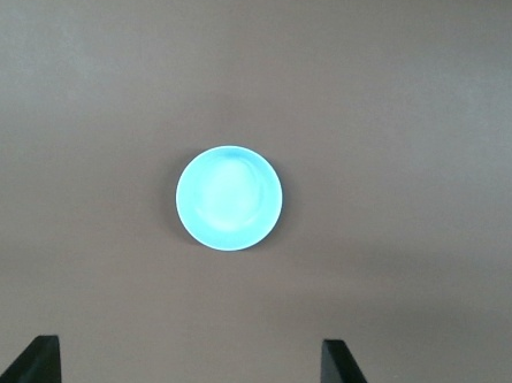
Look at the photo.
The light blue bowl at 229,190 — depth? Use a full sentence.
The light blue bowl at 229,190 is at a depth of 544 mm.
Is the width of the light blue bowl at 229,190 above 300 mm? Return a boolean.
false
